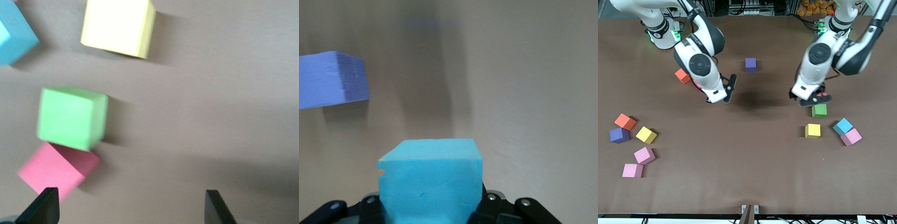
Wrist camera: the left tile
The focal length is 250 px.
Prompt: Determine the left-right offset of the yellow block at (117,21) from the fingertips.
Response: 21 mm to the left

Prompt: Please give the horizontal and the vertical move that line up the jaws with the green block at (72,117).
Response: 74 mm to the left, 42 mm up

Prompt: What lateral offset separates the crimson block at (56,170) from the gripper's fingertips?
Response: 98 mm to the left

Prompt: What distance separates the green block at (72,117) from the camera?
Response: 277 mm

